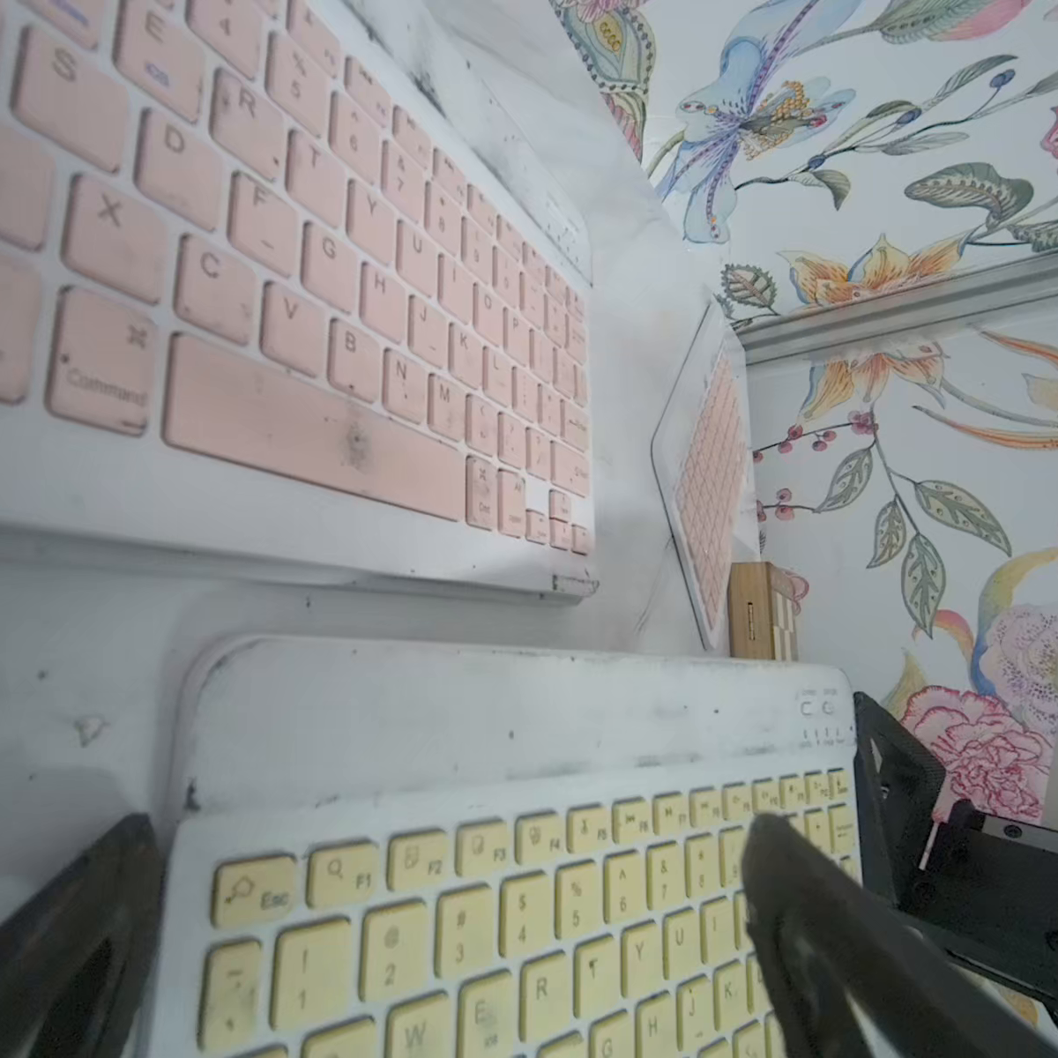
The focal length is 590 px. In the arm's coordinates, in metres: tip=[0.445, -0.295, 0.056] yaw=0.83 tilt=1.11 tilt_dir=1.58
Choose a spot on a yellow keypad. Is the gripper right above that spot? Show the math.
Yellow keypad: pixel (255, 887)
Where the gripper would land: (336, 822)
Gap right in the image: about -0.014 m
Gap up in the image: about -0.007 m
Image right, in the arm's axes = (cos(yaw), sin(yaw)) = (cos(0.83), sin(0.83)) = (0.675, 0.738)
Image up, in the arm's axes = (-sin(yaw), cos(yaw)) = (-0.738, 0.675)
Move = gap right * image right + gap up * image up = -0.014 * (0.675, 0.738) + (-0.007) * (-0.738, 0.675) = (-0.004, -0.015) m
New position = tip + move = (0.445, -0.295) + (-0.004, -0.015) = (0.441, -0.310) m
Length of the move = sqrt((-0.004)^2 + (-0.015)^2) = 0.016 m
Lined up (within 0.02 m)? 0.016 < 0.02, so yes
